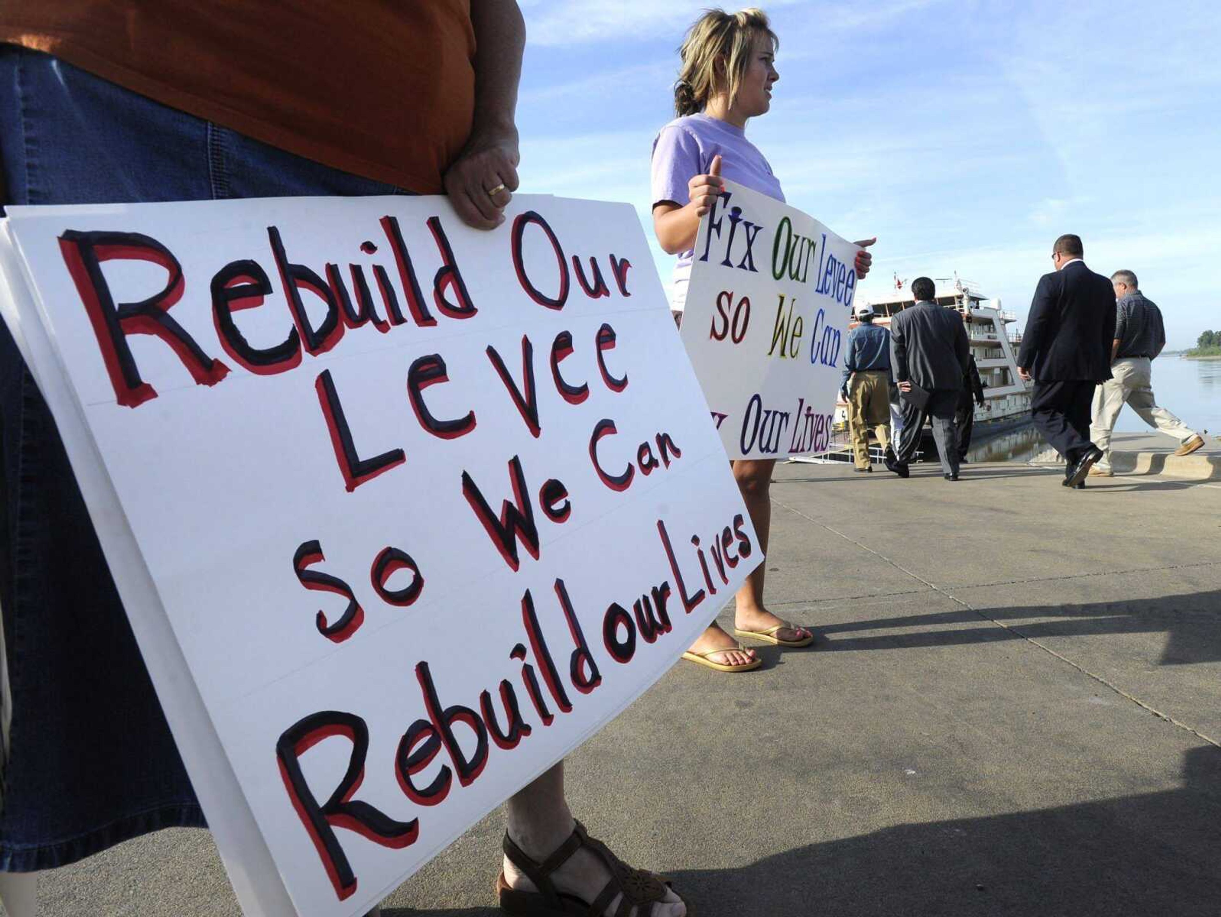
From this vantage point, how far off is the gold flip flop at column 773, row 636 in feet?
Answer: 12.8
